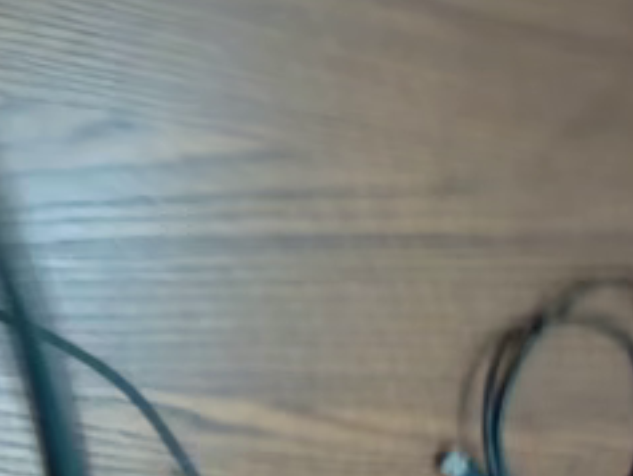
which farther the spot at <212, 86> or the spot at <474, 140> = spot at <474, 140>
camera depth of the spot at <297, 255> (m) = 0.424
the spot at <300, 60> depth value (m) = 0.431
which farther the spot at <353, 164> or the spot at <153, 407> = spot at <353, 164>
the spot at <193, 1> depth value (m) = 0.403
